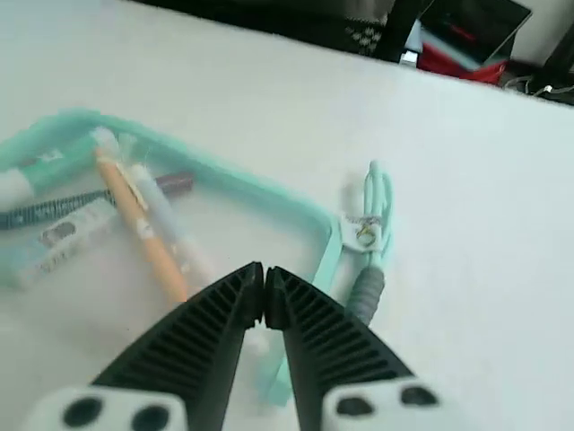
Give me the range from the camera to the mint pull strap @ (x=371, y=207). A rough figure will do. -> 294 mm
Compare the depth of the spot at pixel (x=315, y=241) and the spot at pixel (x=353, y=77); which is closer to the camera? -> the spot at pixel (x=315, y=241)
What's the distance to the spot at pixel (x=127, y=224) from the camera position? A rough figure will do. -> 259 mm
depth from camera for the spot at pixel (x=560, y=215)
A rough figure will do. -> 332 mm
